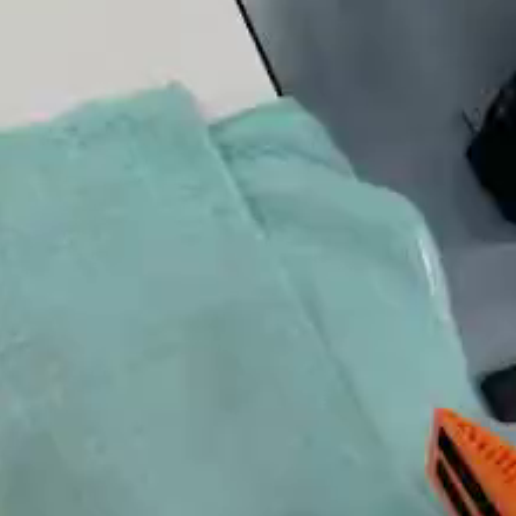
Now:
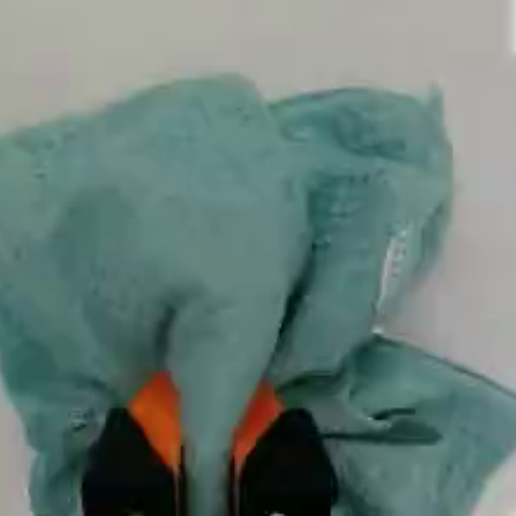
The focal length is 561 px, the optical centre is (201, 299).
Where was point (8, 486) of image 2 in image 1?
out of view
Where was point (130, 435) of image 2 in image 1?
moved
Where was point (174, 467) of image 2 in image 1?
moved
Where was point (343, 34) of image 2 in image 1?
out of view
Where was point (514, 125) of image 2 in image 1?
out of view
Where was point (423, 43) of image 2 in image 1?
out of view
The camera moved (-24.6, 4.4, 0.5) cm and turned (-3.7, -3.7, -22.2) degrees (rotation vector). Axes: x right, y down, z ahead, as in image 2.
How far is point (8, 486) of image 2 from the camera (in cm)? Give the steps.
In image 1: out of view, so can't triangulate
Estimated depth: about 20.7 cm
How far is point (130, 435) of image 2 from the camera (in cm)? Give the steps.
In image 1: it moved, so can't triangulate
Estimated depth: about 13.3 cm
